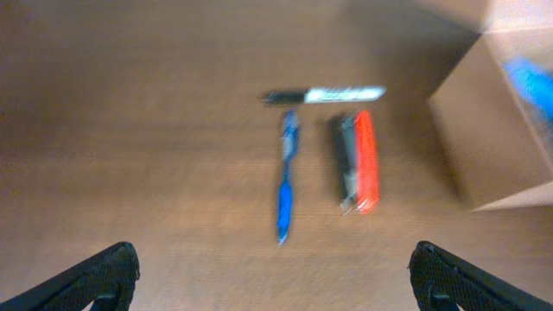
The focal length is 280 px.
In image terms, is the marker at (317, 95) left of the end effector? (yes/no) No.
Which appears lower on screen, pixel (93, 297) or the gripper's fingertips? Pixel (93, 297).
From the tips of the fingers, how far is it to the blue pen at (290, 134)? ~21.9 centimeters.
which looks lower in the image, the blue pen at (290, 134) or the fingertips The fingertips.
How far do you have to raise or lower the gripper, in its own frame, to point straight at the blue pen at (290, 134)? 4.1 centimeters down.
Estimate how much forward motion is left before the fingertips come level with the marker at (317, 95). ~25.0 centimeters.
